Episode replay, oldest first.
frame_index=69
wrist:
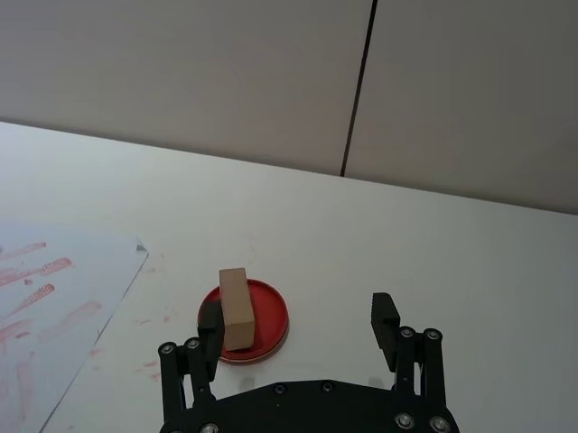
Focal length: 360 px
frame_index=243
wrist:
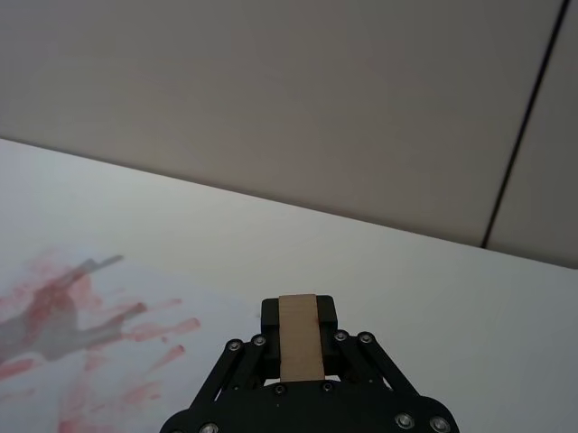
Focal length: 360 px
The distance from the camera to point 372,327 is 12 inches.
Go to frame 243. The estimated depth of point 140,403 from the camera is 10 inches.
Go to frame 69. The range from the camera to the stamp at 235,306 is 9 inches.
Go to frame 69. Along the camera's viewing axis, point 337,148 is 16 inches out.
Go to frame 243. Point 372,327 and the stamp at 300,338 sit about 7 inches from each other.
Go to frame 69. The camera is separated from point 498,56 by 12 inches.
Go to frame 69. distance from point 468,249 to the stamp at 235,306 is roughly 9 inches
